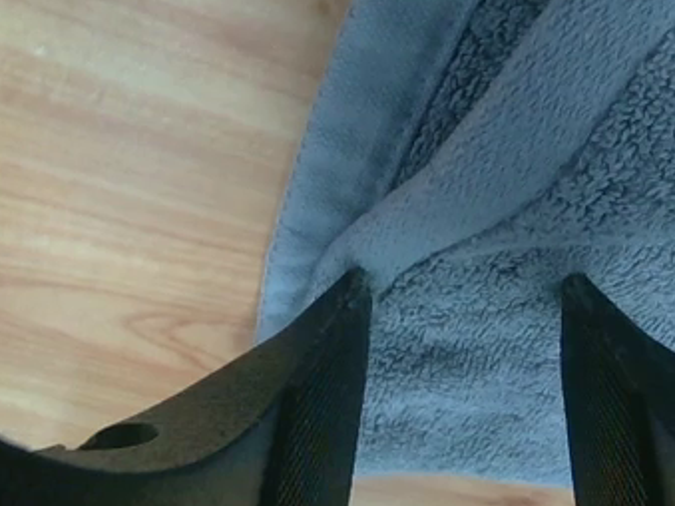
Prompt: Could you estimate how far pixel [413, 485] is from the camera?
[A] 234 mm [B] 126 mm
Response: A

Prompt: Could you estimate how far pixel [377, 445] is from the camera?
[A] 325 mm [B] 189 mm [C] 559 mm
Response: B

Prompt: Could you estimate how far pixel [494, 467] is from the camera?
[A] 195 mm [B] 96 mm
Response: A

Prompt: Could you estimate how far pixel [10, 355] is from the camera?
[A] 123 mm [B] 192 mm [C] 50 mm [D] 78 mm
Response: B

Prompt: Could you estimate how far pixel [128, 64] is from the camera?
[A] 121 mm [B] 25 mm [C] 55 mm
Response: A

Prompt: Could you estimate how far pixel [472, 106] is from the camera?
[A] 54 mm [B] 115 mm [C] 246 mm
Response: B

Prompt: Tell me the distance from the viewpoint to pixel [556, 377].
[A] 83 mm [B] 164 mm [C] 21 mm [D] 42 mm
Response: B

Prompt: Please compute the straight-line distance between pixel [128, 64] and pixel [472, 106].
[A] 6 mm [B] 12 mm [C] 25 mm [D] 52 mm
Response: D

